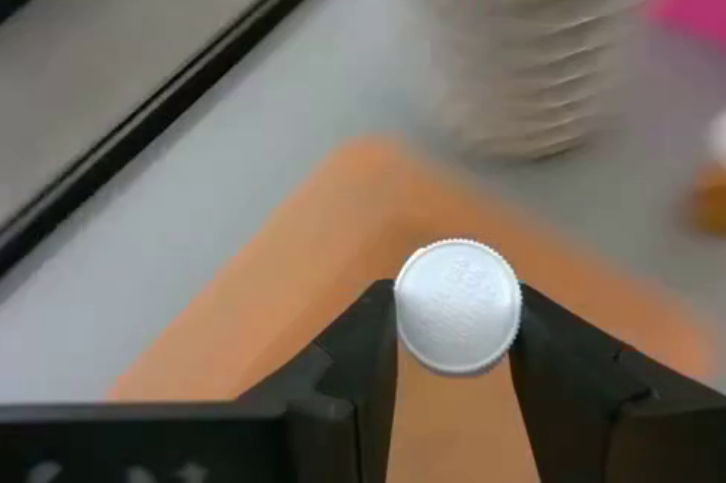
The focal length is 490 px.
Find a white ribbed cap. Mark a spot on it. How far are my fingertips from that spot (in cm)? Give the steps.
Where the fingertips would meet: pixel (455, 303), depth ~ 11.0 cm
White ribbed cap: pixel (458, 308), depth ~ 9.2 cm
Ahead = object depth - fingertip depth = 9.2 - 11.0 = -1.8 cm
Right of the fingertips ~ -0.1 cm
Down from the fingertips ~ -0.2 cm
Distance = sqrt(ahead**2 + right**2 + down**2) = sqrt((-1.8)**2 + (-0.1)**2 + (-0.2)**2) = 1.8 cm
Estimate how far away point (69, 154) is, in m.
0.344
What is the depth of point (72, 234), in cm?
31.7
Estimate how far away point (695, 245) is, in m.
0.258
